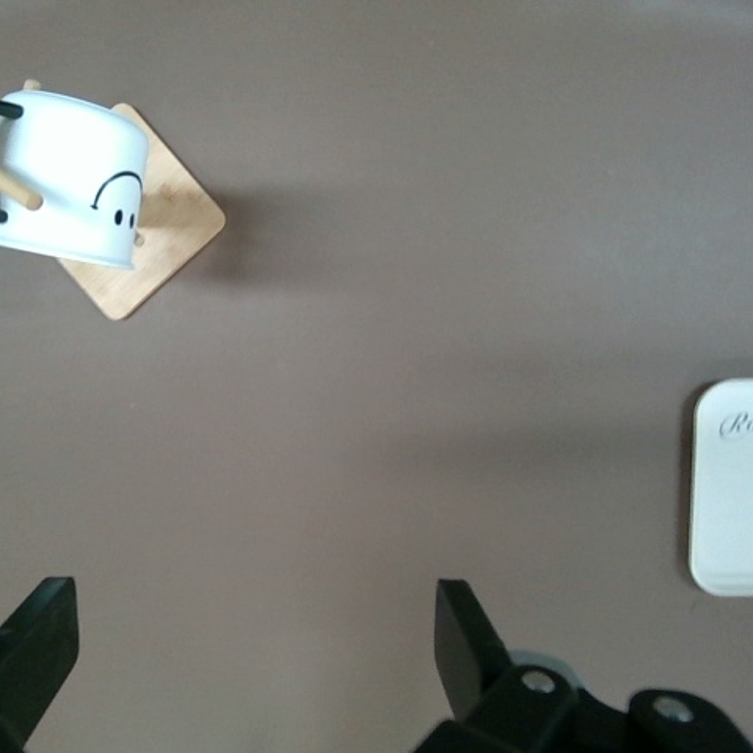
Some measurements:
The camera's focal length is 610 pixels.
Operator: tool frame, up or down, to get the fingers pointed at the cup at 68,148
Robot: up
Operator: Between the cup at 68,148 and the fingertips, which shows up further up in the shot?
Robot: the cup at 68,148
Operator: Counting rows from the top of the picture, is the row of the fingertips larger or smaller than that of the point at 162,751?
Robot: smaller
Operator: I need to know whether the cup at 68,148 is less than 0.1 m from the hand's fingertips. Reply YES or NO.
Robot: NO
